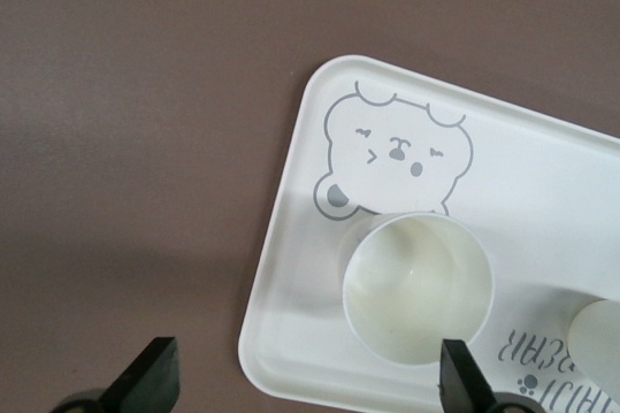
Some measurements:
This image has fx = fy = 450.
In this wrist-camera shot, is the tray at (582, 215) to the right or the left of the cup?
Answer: Right
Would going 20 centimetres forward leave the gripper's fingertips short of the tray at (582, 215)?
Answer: Nope
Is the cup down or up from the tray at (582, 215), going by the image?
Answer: Down
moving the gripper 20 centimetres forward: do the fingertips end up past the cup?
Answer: Yep
